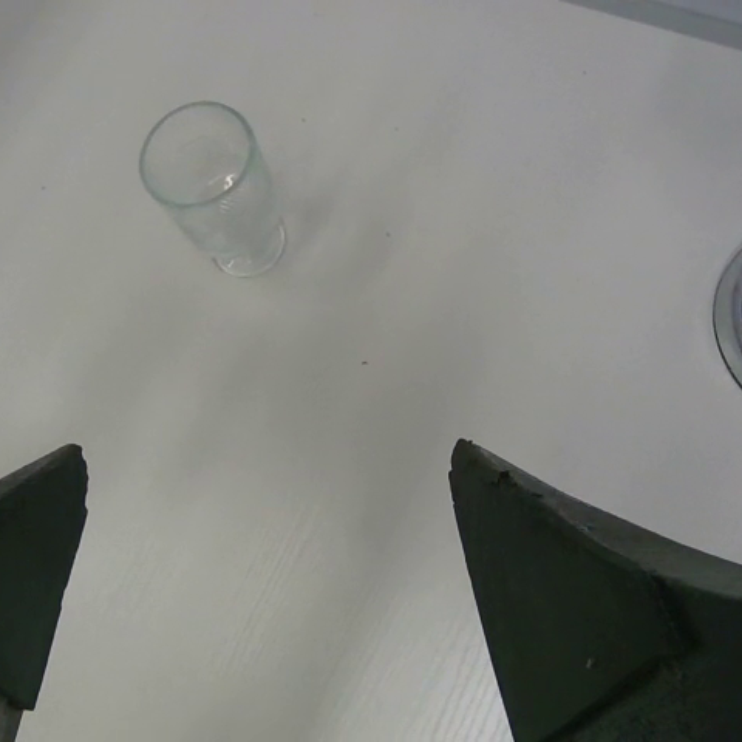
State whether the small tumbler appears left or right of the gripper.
Left
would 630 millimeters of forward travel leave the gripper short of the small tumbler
No
